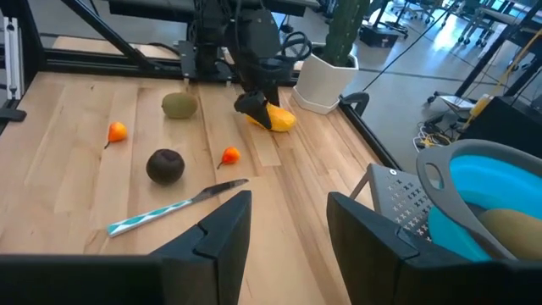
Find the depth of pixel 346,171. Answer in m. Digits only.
0.587
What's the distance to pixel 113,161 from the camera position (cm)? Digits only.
46.0
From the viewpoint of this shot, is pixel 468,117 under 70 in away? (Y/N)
N.
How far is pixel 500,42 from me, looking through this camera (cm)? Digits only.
264.2
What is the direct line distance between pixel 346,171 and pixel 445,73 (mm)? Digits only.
4142
